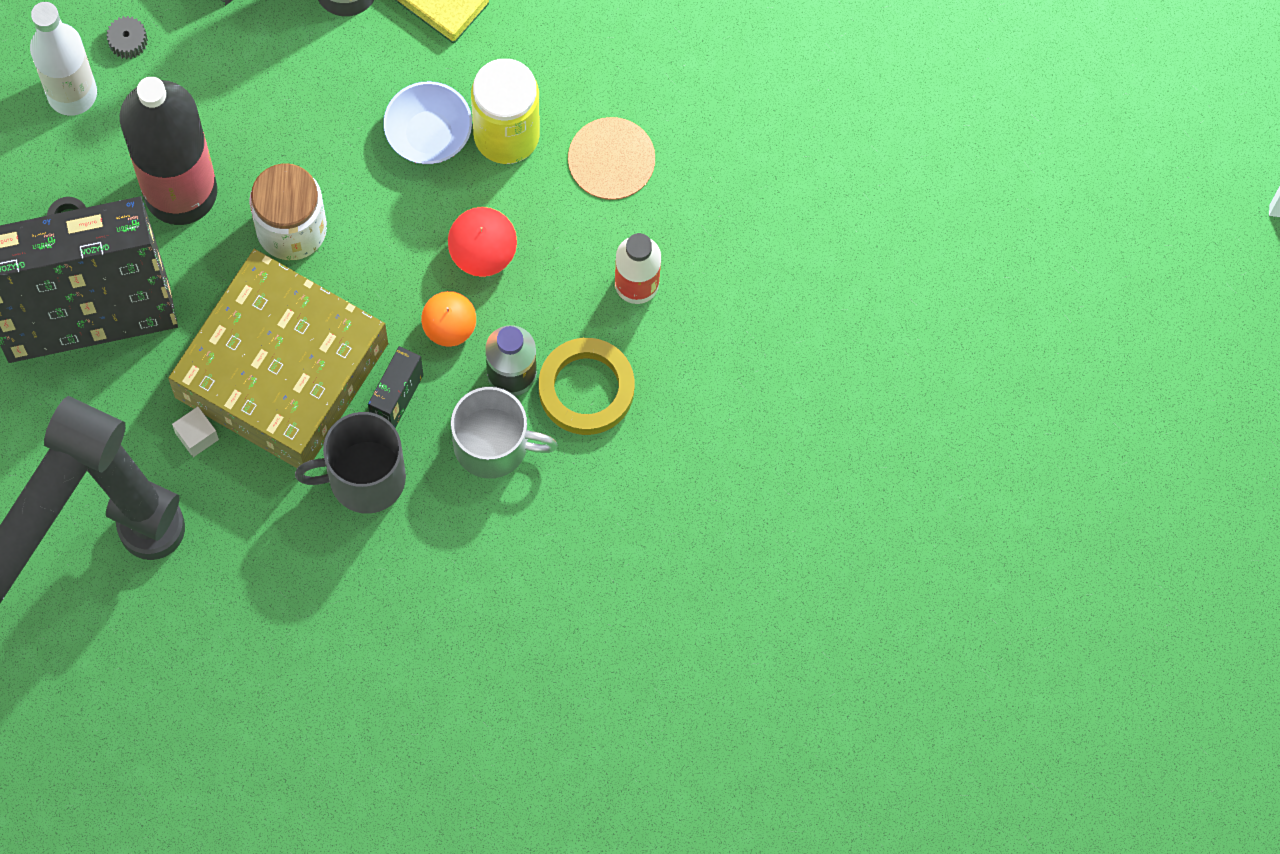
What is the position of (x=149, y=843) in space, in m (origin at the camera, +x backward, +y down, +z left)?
(-3.953, 0.467, 0.550)

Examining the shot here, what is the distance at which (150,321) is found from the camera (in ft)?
13.420

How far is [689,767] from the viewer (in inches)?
157.12

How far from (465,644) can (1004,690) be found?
618mm

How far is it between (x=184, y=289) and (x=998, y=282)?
37.79 inches

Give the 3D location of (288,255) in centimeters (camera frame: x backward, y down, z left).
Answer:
(-413.8, -20.1, 41.2)

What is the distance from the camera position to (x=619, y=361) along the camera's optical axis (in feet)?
13.471

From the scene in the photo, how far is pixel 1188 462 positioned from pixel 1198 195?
33.4 centimetres

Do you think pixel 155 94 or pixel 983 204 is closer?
pixel 155 94

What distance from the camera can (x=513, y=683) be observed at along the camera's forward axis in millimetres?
4015

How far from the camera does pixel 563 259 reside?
4.167 meters

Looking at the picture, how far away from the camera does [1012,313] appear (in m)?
4.158

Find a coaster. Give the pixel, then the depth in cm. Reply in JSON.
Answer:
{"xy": [611, 158], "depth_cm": 420.1}

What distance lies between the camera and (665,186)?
4.197m

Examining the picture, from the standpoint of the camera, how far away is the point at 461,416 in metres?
4.076

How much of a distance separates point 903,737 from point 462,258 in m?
0.753

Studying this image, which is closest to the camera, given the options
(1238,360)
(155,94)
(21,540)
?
(21,540)

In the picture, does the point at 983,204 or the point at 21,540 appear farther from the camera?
the point at 983,204
